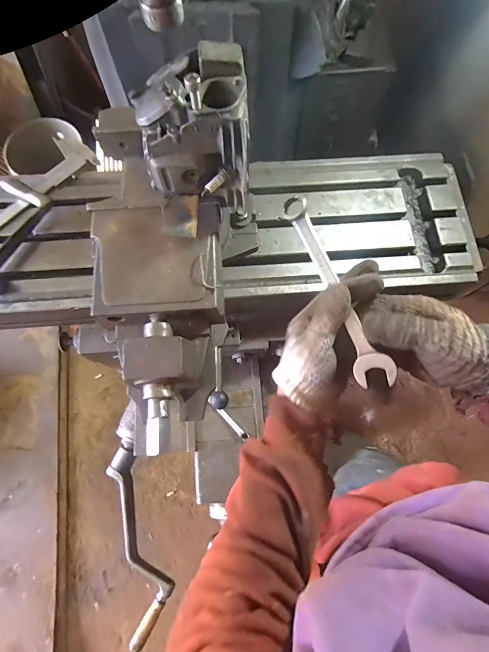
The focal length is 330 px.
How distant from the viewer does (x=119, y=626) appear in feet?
3.514

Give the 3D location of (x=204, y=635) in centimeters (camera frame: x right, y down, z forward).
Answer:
(-3.1, 24.4, 26.2)

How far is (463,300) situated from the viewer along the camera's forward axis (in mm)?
1347

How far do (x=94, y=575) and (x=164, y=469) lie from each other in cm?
38.5

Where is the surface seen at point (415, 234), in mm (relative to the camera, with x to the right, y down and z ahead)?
(296, -158, 572)

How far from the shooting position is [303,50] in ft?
1.829

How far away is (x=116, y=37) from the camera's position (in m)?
0.490

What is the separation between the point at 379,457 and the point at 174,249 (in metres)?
0.505

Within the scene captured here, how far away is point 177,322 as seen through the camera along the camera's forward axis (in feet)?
1.268

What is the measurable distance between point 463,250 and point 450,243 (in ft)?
0.095

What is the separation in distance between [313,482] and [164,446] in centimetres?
14.9

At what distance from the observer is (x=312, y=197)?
0.557 m

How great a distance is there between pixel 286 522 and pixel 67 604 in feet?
3.987

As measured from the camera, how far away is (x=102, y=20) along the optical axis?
0.478 metres

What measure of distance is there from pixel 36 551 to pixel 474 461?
1.529 m

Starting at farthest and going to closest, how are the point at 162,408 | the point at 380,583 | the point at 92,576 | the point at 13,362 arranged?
the point at 13,362 > the point at 92,576 > the point at 162,408 > the point at 380,583

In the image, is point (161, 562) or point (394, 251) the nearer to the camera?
point (394, 251)

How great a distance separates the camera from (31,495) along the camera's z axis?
118.7cm

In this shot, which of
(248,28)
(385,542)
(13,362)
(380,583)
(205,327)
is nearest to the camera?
(380,583)

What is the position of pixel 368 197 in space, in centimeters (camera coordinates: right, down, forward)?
(20.6, -21.5, 55.5)

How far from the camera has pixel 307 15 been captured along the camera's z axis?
51.6 centimetres

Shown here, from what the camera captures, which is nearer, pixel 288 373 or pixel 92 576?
pixel 288 373

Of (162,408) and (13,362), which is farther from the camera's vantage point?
(13,362)
